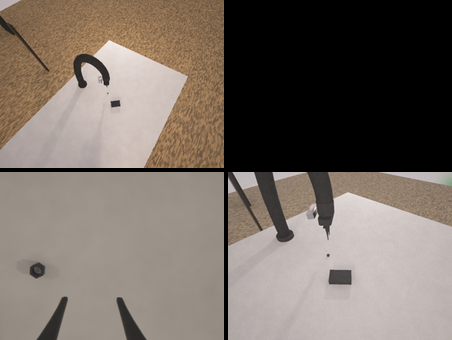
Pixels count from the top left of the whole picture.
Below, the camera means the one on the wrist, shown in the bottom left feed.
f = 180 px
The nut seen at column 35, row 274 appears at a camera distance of 0.167 metres.
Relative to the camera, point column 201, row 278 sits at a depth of 0.194 metres.
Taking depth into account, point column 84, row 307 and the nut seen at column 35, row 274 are 0.059 metres apart.
